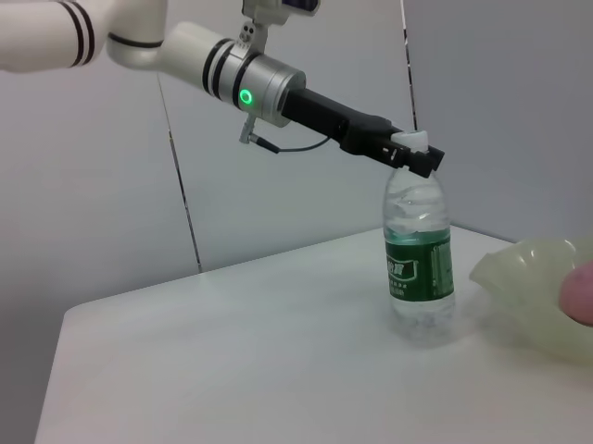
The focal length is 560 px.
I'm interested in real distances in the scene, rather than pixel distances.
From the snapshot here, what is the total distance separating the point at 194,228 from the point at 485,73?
0.467 m

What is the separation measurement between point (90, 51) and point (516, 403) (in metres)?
0.446

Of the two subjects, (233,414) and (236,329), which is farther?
(236,329)

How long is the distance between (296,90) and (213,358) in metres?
0.276

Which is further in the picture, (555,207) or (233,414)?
(555,207)

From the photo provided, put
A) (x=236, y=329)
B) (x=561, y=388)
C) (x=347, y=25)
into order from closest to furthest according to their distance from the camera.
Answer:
(x=561, y=388)
(x=236, y=329)
(x=347, y=25)

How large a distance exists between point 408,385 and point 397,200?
0.156 m

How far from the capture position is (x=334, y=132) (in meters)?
0.510

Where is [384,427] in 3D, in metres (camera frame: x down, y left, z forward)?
(0.147, -0.058, 0.406)

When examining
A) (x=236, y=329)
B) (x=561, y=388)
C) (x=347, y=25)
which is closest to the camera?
(x=561, y=388)

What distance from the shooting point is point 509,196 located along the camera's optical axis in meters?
0.757

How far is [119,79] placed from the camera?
2.555 feet

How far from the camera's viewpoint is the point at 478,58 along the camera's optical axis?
0.747m

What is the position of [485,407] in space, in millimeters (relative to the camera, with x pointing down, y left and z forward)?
(134, -132, 410)

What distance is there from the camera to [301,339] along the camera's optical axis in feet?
1.879

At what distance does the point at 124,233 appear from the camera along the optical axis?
0.822 meters

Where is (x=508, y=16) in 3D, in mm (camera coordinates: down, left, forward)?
(-248, -245, 677)

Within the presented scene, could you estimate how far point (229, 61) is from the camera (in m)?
0.520

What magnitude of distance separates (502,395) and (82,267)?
2.000 feet

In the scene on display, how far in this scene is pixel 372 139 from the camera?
496 mm

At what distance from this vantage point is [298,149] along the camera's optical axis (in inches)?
34.70

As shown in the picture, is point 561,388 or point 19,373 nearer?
point 561,388

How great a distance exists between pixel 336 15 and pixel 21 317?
637 mm
